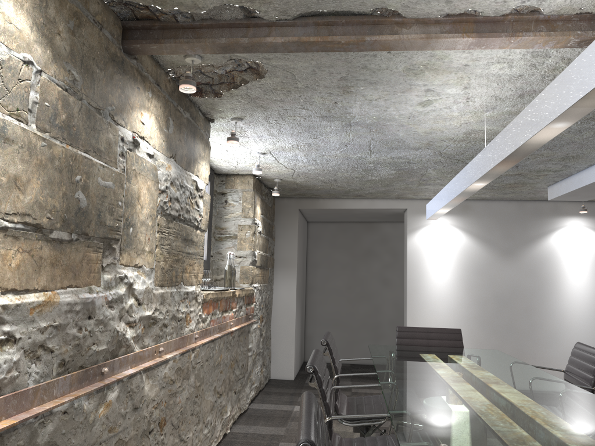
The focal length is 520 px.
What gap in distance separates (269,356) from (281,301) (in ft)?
2.10

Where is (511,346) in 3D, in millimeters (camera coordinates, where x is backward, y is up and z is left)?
(-5803, -1397, -2412)

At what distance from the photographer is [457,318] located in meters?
5.90

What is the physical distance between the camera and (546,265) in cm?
586

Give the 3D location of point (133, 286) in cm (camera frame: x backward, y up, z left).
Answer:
(-214, -26, 68)

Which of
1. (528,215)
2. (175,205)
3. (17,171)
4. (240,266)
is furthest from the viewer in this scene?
(528,215)

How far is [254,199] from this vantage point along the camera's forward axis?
16.0 ft

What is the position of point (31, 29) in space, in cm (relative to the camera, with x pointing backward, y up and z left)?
(-144, 54, 74)

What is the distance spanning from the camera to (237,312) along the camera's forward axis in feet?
13.6

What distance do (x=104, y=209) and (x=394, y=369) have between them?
1690 mm

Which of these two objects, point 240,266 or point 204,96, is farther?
point 240,266

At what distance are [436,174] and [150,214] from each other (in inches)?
121

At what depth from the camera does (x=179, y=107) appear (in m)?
2.70

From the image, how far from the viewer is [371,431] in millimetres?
2841

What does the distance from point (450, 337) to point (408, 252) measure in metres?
2.32

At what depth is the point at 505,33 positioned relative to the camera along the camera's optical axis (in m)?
1.88

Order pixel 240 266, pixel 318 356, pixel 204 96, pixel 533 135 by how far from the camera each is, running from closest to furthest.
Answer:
pixel 533 135 < pixel 318 356 < pixel 204 96 < pixel 240 266

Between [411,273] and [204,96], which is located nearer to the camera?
[204,96]

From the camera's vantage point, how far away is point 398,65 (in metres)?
2.36

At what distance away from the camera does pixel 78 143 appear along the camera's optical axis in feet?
5.55

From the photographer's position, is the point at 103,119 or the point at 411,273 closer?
the point at 103,119

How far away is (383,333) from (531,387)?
502cm

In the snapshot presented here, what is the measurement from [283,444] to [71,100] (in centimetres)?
287
